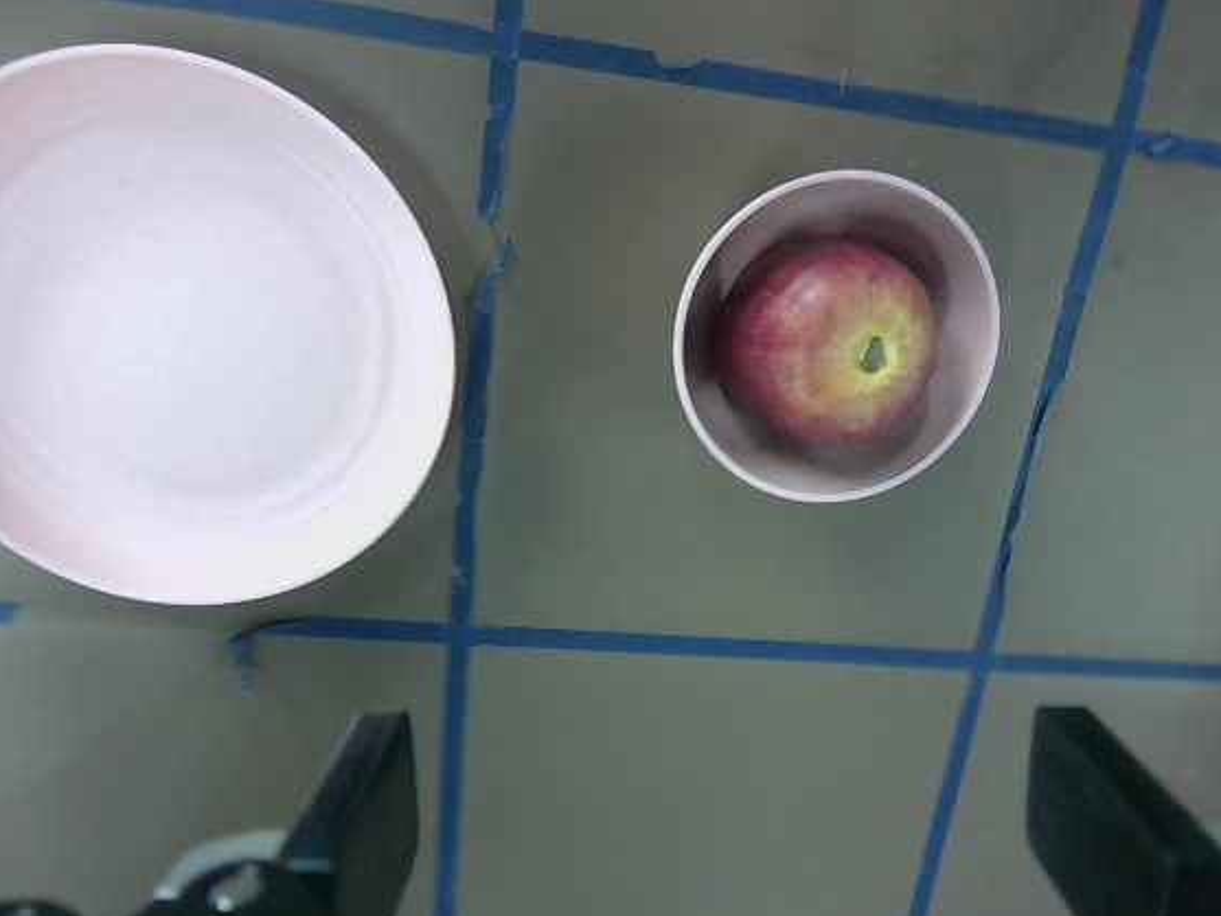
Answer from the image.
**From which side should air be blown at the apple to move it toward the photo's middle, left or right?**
right

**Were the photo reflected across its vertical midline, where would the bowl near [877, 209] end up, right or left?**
left

